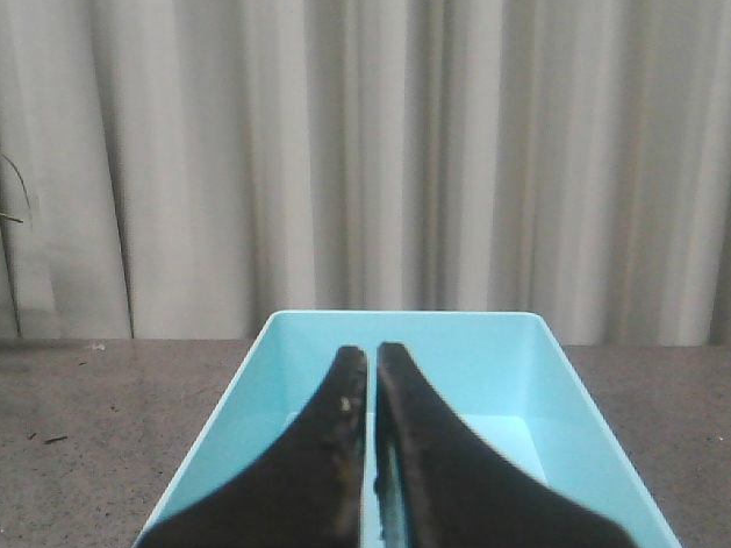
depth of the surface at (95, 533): 42.5 cm
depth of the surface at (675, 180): 66.3 cm
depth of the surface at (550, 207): 68.8 cm
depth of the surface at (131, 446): 52.6 cm
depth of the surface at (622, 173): 66.1 cm
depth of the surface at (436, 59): 64.2 cm
